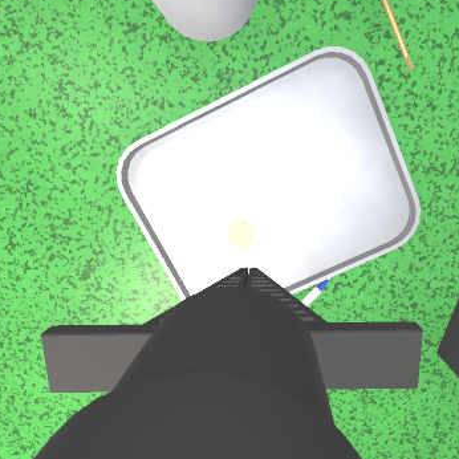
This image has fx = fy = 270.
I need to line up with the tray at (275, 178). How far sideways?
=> right by 1.7 centimeters
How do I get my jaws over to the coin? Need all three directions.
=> left by 1.1 centimeters, up by 1.2 centimeters and forward by 6.1 centimeters
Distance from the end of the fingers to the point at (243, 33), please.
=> 17.8 centimeters
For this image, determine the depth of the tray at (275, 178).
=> 21.9 centimeters
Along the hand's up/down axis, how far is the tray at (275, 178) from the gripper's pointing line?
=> up by 5.8 centimeters
